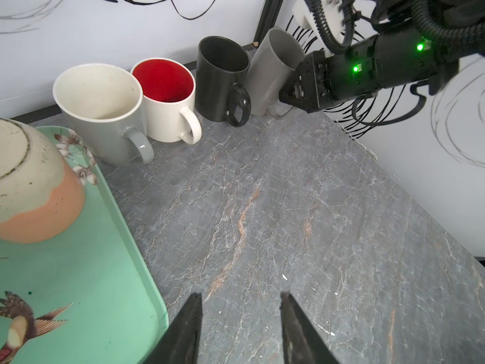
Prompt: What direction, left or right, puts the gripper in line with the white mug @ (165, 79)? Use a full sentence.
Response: To grasp the white mug @ (165, 79), the jaws have to slide left.

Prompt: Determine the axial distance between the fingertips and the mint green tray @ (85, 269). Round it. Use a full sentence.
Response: Only counting the approach direction, the mint green tray is forward of the fingertip plane by 10 centimeters.

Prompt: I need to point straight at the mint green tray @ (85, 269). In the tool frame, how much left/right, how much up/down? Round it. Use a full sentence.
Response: It's 17 centimeters to the left and 9 centimeters down in the gripper's frame.

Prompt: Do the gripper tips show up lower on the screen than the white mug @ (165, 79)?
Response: Yes.

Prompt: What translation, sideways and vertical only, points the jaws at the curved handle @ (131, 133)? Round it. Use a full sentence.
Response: To aim the arm at the curved handle @ (131, 133), jog it 12 centimeters to the left and 4 centimeters up.

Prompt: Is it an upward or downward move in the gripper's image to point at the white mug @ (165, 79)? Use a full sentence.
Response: For the jaws to point directly at the white mug @ (165, 79), the camera frame direction is up.

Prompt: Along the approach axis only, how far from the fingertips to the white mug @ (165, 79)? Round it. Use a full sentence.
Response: Along the tool axis, the white mug @ (165, 79) sits beyond the tool tip by 28 centimeters.

